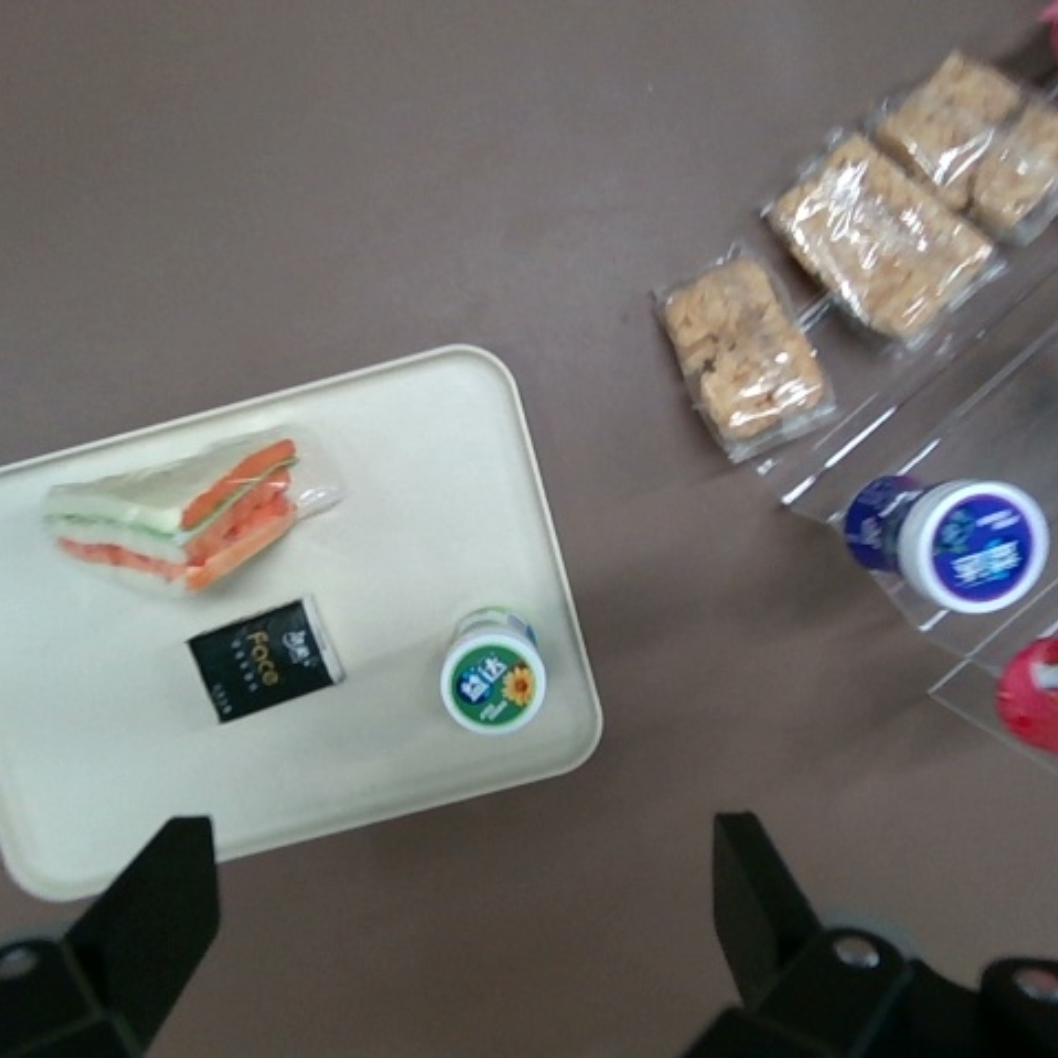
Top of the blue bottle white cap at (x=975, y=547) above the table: 0.173 m
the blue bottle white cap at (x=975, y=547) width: 0.059 m
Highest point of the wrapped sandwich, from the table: 0.108 m
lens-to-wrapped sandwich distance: 0.407 m
